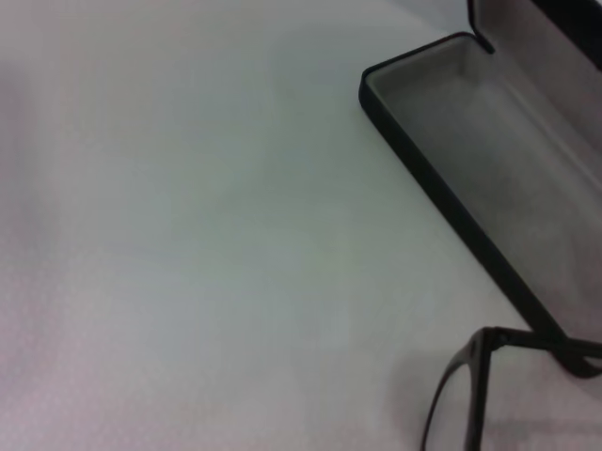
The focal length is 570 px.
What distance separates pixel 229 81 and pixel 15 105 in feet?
0.305

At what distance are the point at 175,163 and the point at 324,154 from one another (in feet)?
0.215

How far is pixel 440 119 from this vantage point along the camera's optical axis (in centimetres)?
26.1

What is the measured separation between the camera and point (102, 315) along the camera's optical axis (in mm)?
212

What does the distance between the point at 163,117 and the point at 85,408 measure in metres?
0.125

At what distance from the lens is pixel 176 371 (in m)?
0.206

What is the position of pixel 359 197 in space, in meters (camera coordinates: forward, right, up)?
(0.247, 0.023, 0.013)

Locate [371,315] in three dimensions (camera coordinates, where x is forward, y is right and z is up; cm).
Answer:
(22.3, 2.5, -3.5)

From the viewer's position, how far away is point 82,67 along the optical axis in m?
0.261

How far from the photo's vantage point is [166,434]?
0.196 metres

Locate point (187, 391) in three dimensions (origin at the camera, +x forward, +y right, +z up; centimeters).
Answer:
(20.3, -4.2, -5.8)

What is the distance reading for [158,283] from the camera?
220 millimetres

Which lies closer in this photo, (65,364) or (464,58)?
(65,364)

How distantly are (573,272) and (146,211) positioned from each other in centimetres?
17.5

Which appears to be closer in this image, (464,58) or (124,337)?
(124,337)

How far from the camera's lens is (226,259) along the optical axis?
22.7cm

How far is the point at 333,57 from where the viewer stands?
279 millimetres

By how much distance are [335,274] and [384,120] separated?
3.00 inches

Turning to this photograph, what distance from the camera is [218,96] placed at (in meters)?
0.262

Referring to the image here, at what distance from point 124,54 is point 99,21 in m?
0.024
